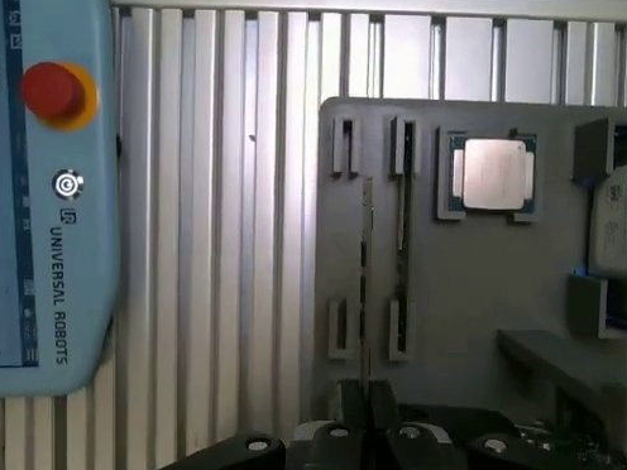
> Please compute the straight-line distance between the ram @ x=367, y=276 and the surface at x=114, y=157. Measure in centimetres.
16.7 cm
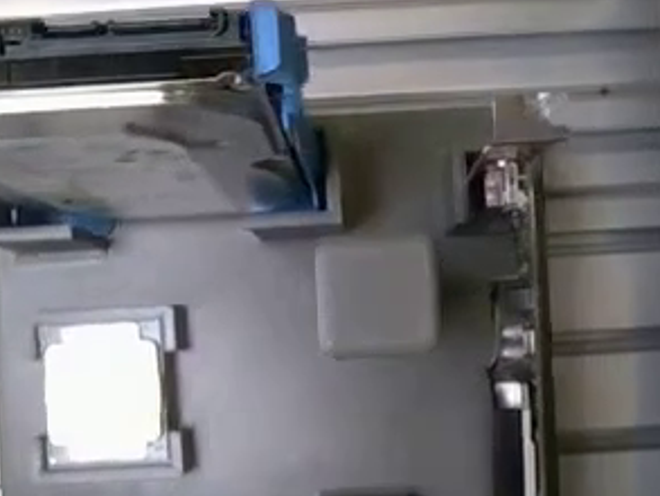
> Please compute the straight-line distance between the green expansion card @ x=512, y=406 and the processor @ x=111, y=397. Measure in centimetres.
15.2 cm
